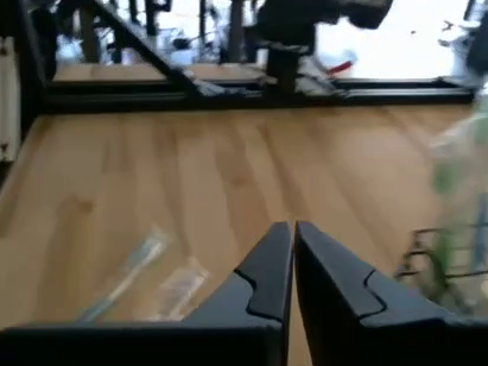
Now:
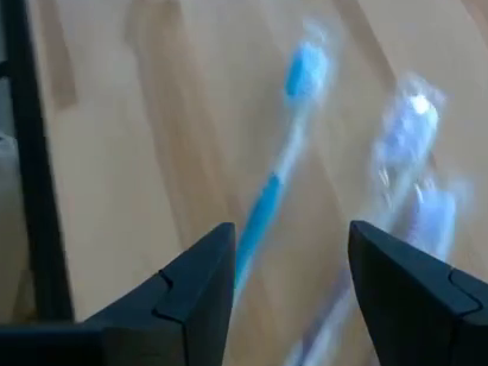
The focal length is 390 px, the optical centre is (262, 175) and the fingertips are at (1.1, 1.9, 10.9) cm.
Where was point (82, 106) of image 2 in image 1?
[7, 239]
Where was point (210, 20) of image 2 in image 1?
[108, 217]
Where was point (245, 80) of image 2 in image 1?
[113, 246]
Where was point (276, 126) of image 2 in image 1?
[119, 271]
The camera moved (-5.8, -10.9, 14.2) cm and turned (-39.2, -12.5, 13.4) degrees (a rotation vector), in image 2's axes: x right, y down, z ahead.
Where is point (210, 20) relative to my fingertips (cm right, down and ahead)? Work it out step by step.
In image 1: (108, 217)
Lens distortion: small
With the camera's turn undone = (108, 217) rotated by (39.2, 12.5, -13.4) degrees = (168, -39)
Disparity in y = -39 - 20 = -59 px
Pixels from centre = -39 - 175 = -214 px
Depth = (focal length * move down - pixels from centre * move ahead) / disparity = (390 * (-10.9) - (-214) * 14.2) / (-59) = (-4251 - (-3038.8)) / (-59) = -1212.2 / (-59) = 20.5 cm
Right of the camera = (x - centre x) * depth / focal length = (210 - 262) * 20.5 / 390 = -2.7 cm
Down from the camera = (y - centre y) * depth / focal length = (20 - 175) * 20.5 / 390 = -8.1 cm
From the fingertips = (right, down, depth) - fingertips = (-2.7, -8.1, 20.5) - (1.1, 1.9, 10.9) = (-3.8, -10.0, 9.6) cm
Between the fingers? no
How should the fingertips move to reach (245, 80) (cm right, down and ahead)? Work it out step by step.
In image 1: (113, 246)
Lens distortion: small
With the camera's turn undone = (113, 246) rotated by (39.2, 12.5, -13.4) degrees = (185, -8)
Disparity in y = -8 - 80 = -88 px
Pixels from centre = -8 - 175 = -183 px
Depth = (focal length * move down - pixels from centre * move ahead) / disparity = (390 * (-10.9) - (-183) * 14.2) / (-88) = (-4251 - (-2598.6)) / (-88) = -1652.4 / (-88) = 18.8 cm
Right of the camera = (x - centre x) * depth / focal length = (245 - 262) * 18.8 / 390 = -0.8 cm
Down from the camera = (y - centre y) * depth / focal length = (80 - 175) * 18.8 / 390 = -4.6 cm
From the fingertips = (right, down, depth) - fingertips = (-0.8, -4.6, 18.8) - (1.1, 1.9, 10.9) = (-1.9, -6.5, 7.9) cm
Between the fingers? no
